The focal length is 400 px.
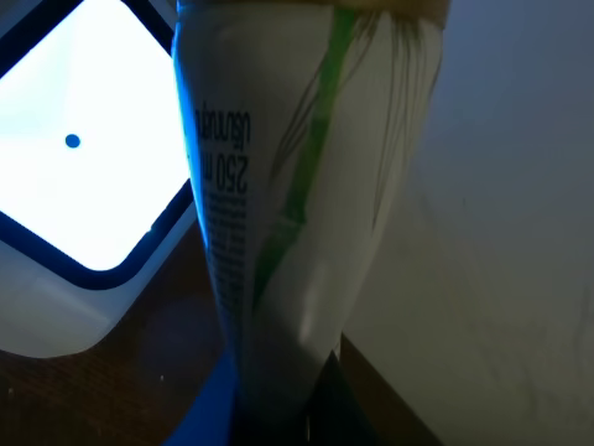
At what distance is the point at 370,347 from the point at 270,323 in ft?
1.063

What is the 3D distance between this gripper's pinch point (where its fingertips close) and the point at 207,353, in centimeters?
16.3

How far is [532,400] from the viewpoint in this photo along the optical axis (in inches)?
13.64

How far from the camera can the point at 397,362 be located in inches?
14.71

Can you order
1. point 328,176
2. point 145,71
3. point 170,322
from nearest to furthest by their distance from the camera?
1. point 328,176
2. point 145,71
3. point 170,322

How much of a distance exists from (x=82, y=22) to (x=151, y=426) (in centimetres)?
19.3

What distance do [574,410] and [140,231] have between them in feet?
1.213

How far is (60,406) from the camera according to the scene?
0.172 metres

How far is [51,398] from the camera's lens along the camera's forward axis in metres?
0.170

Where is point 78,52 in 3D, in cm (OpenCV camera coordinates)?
(-6.7, -5.2, 11.9)

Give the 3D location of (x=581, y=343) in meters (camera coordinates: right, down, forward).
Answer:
(0.181, 0.077, 0.266)

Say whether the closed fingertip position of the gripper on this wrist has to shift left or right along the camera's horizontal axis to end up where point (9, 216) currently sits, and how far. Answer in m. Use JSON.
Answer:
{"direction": "left", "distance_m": 0.077}

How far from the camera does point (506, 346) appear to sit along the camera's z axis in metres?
0.296

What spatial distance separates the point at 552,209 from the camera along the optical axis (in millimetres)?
195

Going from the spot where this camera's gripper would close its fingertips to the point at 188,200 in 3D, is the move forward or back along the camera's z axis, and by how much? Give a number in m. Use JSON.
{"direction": "forward", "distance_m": 0.055}

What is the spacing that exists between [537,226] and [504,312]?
0.276 ft

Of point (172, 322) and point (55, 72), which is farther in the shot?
point (172, 322)

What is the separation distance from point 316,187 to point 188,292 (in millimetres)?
192

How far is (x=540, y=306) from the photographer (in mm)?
251

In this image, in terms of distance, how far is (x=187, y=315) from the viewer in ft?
0.767

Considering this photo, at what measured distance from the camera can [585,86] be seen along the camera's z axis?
15.0 centimetres

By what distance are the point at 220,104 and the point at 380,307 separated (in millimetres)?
273

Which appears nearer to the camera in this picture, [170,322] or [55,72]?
[55,72]

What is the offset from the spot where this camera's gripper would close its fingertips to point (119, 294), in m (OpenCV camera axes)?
(-0.055, -0.010, 0.041)

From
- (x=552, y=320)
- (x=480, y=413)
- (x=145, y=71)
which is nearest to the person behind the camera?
(x=145, y=71)

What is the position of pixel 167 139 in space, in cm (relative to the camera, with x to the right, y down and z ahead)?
(-4.7, -3.0, 14.2)

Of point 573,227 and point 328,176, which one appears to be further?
point 573,227
